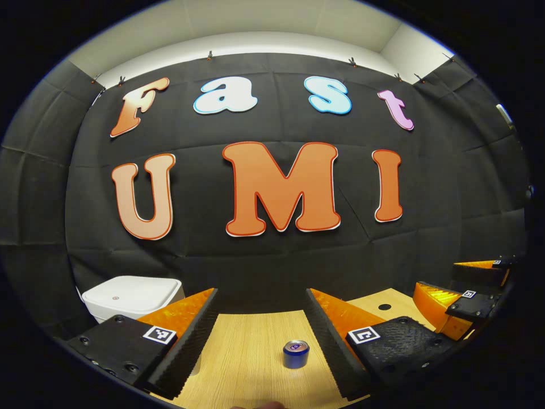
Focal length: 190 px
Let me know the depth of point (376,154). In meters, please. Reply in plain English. Somewhere near 0.600 m.
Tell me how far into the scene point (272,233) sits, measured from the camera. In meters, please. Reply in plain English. 0.576 m from the camera.
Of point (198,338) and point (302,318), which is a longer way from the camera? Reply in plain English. That's point (302,318).
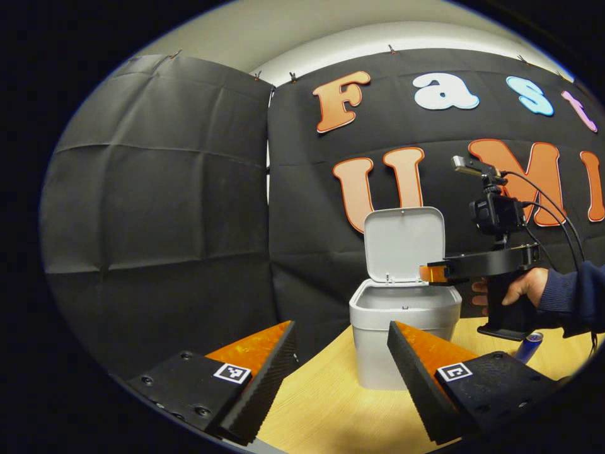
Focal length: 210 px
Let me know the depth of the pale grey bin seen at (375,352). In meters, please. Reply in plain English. Somewhere near 0.331 m.
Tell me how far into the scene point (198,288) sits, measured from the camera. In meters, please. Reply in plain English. 0.647 m from the camera.
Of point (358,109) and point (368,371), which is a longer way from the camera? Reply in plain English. That's point (358,109).
